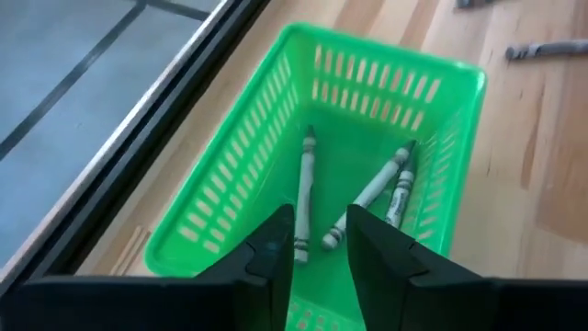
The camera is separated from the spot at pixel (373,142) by 198 millimeters.
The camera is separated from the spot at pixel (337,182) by 187 millimeters.
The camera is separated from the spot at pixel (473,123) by 139 millimeters.
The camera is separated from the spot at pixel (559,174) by 183 millimeters.
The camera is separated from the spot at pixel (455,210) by 122 millimeters.
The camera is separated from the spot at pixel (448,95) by 161 millimeters.
